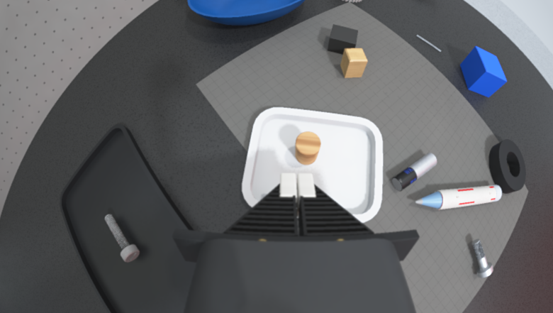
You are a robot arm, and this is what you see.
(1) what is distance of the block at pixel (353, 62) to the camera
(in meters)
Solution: 0.196
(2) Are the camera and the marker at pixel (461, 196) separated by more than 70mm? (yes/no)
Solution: Yes
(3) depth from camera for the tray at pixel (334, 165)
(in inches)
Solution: 7.5
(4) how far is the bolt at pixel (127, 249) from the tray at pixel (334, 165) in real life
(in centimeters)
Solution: 20.5
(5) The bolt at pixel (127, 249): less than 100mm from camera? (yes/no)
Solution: No
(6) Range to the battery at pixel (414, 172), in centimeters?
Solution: 17.0
